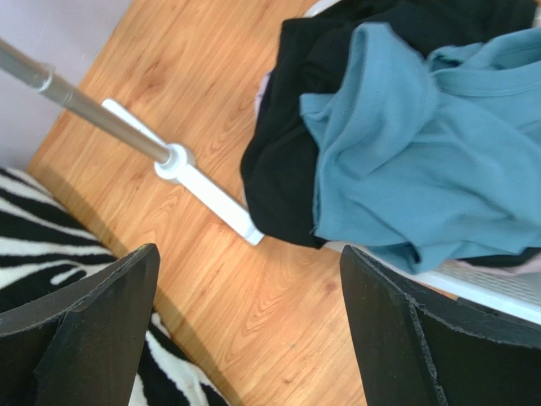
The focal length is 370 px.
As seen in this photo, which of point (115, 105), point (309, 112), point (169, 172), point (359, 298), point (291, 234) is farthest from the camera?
point (115, 105)

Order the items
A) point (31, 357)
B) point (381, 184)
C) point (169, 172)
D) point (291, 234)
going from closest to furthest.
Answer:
point (31, 357)
point (381, 184)
point (291, 234)
point (169, 172)

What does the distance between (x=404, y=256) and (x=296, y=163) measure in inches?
5.14

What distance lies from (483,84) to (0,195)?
58.5 centimetres

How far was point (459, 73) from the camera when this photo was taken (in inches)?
11.27

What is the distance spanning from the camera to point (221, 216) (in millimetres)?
505

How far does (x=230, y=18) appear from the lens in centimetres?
58.2

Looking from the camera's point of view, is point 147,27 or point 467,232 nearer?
point 467,232

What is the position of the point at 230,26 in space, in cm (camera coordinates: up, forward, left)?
(28.0, 58.0, 6.4)

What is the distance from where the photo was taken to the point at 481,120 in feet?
0.940

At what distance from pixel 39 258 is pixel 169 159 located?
21.3 centimetres

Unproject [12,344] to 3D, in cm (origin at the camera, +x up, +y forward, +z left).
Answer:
(-2.2, 5.5, 4.1)

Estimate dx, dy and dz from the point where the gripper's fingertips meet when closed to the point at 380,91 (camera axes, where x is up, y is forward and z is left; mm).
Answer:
(101, 119, -87)

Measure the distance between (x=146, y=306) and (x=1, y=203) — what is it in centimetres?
48.3

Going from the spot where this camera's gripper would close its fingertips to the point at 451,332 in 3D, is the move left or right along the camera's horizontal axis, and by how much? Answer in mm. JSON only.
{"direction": "right", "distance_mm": 42}

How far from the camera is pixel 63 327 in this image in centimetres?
7.1

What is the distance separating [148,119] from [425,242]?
18.85 inches

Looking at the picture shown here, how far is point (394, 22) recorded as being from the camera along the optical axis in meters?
0.335

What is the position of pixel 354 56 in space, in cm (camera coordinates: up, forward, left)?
(12.0, 30.3, -6.8)

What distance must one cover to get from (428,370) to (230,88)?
0.537m

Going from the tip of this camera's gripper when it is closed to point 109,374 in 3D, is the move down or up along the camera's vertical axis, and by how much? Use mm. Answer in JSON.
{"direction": "down", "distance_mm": 25}

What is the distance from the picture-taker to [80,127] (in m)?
0.654

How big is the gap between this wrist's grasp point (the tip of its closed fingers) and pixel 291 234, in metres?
0.213

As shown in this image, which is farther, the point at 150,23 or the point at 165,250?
the point at 150,23

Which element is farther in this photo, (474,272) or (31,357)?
(474,272)

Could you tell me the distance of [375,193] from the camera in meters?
0.311

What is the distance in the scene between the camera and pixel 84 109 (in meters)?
0.368
